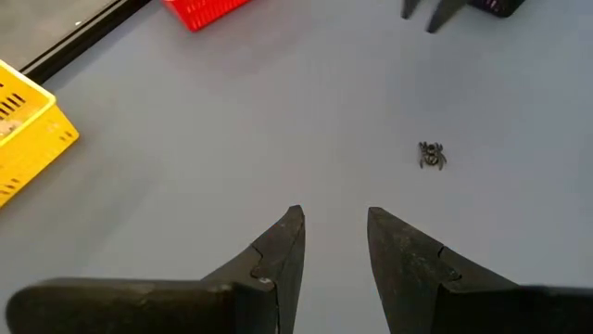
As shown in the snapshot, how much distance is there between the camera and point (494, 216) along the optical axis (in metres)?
0.267

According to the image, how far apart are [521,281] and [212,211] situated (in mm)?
272

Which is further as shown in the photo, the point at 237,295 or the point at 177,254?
the point at 177,254

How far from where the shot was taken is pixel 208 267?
0.853 ft

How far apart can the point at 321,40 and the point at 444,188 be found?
227 millimetres

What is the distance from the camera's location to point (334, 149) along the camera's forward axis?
0.996 ft

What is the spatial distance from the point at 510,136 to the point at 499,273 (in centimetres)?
13.9

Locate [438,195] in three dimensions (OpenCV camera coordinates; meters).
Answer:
(0.130, 0.023, 0.278)

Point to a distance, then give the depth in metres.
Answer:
(334,219), 0.273 metres

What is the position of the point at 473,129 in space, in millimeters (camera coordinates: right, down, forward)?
(179, -42, 307)

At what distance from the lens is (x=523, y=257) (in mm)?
251

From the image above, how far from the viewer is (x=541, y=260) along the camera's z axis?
0.820 feet

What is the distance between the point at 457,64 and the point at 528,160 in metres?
0.132

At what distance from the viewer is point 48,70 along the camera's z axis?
1.195ft

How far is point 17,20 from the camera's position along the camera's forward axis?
1.335 ft

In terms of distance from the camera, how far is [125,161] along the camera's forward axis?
1.012 feet

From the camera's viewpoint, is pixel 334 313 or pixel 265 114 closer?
pixel 334 313

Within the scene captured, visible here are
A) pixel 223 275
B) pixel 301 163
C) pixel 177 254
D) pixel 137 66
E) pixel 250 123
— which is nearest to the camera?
pixel 223 275
